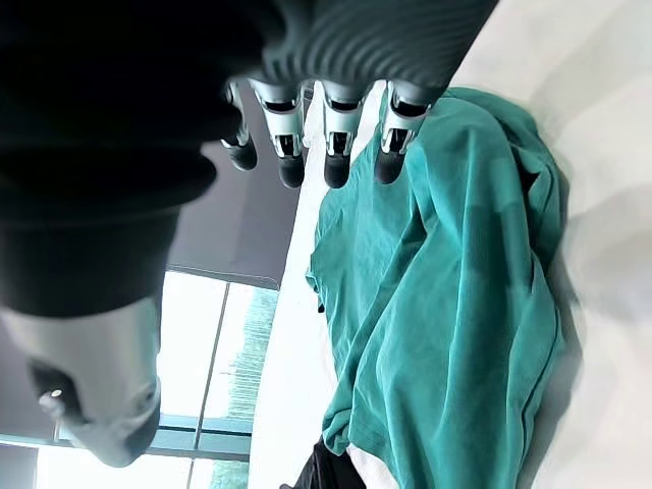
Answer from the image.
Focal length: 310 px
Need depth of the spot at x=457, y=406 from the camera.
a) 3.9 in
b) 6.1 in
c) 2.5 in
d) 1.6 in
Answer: b
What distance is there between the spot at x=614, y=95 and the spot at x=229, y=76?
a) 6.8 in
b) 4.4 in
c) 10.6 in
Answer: a
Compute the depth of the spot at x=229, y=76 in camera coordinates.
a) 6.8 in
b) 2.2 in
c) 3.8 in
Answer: b
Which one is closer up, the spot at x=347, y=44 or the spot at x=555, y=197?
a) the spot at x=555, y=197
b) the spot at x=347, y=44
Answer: b
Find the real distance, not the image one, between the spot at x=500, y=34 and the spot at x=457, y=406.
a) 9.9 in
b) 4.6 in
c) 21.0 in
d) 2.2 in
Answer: a
